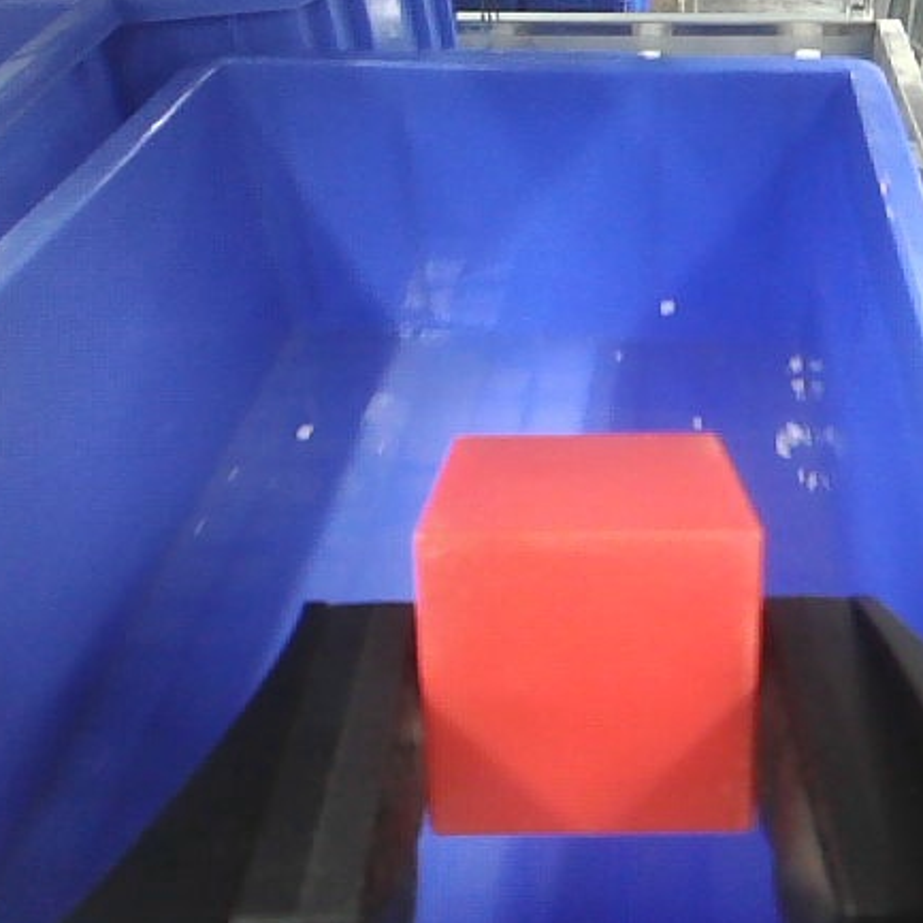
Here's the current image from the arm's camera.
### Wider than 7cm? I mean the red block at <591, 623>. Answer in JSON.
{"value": false}

